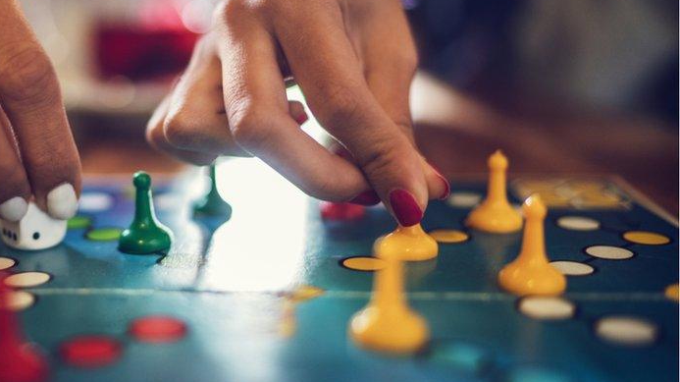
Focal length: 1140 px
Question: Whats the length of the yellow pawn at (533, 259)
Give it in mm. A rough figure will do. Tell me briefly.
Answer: 25 millimeters, roughly.

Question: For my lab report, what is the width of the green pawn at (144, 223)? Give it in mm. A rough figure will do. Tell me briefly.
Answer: My estimate is 13 millimeters.

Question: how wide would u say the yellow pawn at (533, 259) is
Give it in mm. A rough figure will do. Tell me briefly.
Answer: 14 millimeters

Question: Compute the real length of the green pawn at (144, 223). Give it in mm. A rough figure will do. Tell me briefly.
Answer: I make the green pawn at (144, 223) about 23 millimeters.

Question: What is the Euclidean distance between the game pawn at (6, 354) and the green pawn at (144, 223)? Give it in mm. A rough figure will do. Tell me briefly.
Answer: It's about 96 millimeters.

